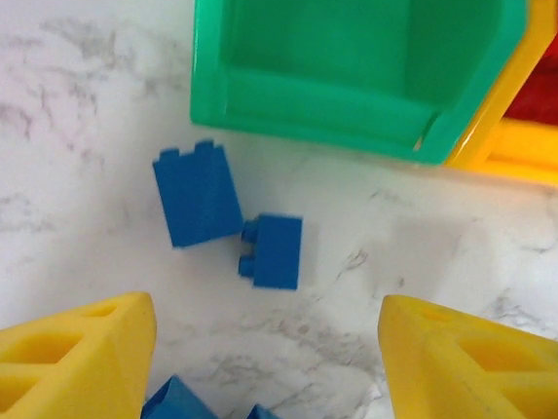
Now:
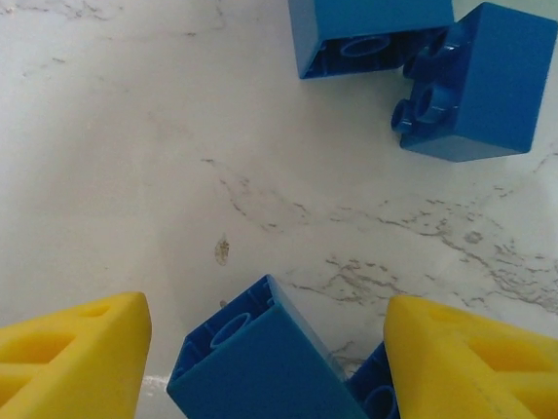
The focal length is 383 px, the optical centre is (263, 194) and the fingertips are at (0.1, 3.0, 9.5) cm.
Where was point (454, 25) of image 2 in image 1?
[247, 226]
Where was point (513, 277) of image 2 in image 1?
[332, 350]
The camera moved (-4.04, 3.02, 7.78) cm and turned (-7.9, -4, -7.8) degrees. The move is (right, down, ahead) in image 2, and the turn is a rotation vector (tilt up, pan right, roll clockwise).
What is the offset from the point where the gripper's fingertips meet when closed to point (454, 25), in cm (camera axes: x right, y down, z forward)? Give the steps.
Match in image 1: (247, 226)
Lens distortion: small
Corrected for the turn = (247, 226) rotated by (7.9, 4, 7.8) degrees = (273, 173)
Disparity in x = 273 - 454 = -181 px
Pixels from centre = 273 - 263 = 10 px
Depth = (focal length · move right - pixels from centre · move ahead) / disparity = (383 · (-4.04) - 10 · 7.78) / (-181) = (-1547.32 - 77.8) / (-181) = -1625.12 / (-181) = 9.0 cm
Right of the camera = (x - centre x) · depth / focal length = (454 - 263) · 9.0 / 383 = 4.5 cm
Down from the camera = (y - centre y) · depth / focal length = (25 - 194) · 9.0 / 383 = -4.0 cm
Offset = (right, down, depth) - fingertips = (4.5, -4.0, 9.0) - (0.1, 3.0, 9.5) = (4.4, -7.0, -0.5) cm
If I closed now, would that point be between the fingertips? no
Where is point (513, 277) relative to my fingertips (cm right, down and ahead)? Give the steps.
Match in image 1: (332, 350)
Lens distortion: small
Corrected for the turn = (332, 350) rotated by (7.9, 4, 7.8) degrees = (338, 302)
Disparity in x = 338 - 513 = -175 px
Pixels from centre = 338 - 263 = 75 px
Depth = (focal length · move right - pixels from centre · move ahead) / disparity = (383 · (-4.04) - 75 · 7.78) / (-175) = (-1547.32 - 583.5) / (-175) = -2130.82 / (-175) = 12.2 cm
Right of the camera = (x - centre x) · depth / focal length = (513 - 263) · 12.2 / 383 = 8.0 cm
Down from the camera = (y - centre y) · depth / focal length = (277 - 194) · 12.2 / 383 = 2.6 cm
Offset = (right, down, depth) - fingertips = (8.0, 2.6, 12.2) - (0.1, 3.0, 9.5) = (7.9, -0.4, 2.7) cm
If I closed now, would that point be between the fingertips? no
